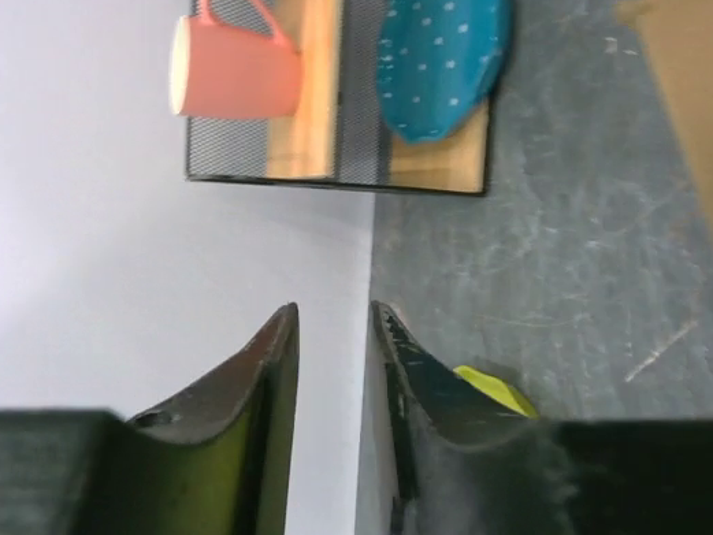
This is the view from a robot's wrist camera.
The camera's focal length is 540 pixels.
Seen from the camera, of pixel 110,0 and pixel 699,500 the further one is pixel 110,0.
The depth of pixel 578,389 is 42 centimetres.
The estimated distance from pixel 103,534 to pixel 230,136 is 55 centimetres.
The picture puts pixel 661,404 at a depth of 36 centimetres.
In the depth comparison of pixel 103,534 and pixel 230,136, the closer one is pixel 103,534.
